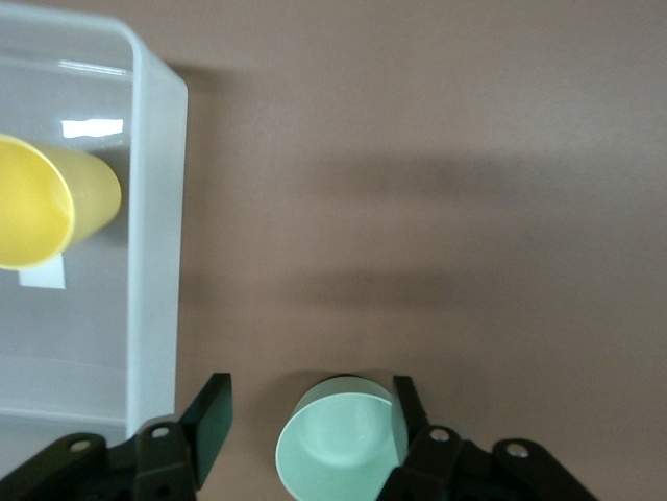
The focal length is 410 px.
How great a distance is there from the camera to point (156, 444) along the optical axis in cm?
10.7

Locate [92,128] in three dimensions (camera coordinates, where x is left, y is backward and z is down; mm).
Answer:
(183, -299, -94)

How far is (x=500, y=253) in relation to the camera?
0.33m

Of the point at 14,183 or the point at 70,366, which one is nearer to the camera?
the point at 14,183

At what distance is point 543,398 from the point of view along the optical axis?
366 millimetres

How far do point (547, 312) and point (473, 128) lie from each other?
17.0cm

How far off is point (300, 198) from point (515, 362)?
0.24 metres

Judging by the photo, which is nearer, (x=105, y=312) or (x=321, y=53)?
(x=321, y=53)

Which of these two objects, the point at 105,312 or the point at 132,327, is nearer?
the point at 132,327

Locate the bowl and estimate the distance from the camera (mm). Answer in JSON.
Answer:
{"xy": [340, 448], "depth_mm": 372}

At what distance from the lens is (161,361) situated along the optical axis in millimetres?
299

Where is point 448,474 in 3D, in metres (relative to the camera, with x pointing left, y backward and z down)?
(-0.026, -0.094, 0.051)

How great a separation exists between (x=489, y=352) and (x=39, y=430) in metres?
0.40

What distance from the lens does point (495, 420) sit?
371mm

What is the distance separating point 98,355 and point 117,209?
0.429 feet

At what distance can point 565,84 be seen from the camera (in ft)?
0.99

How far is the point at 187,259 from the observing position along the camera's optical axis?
1.066 feet

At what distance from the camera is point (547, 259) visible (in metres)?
0.34
